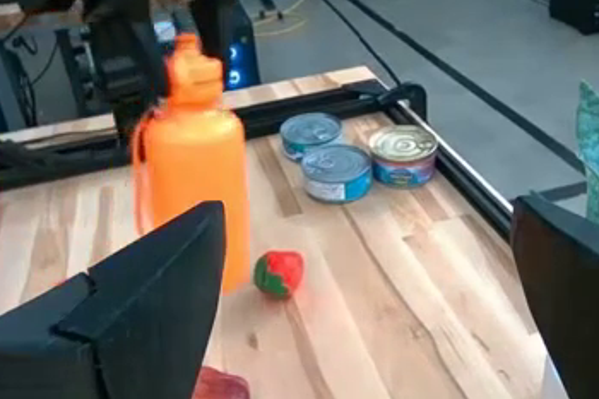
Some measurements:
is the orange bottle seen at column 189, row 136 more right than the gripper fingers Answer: no
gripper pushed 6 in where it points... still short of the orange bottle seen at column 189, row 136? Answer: yes
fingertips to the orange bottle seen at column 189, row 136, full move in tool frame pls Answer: left by 4.3 in, down by 3.2 in, forward by 10.5 in
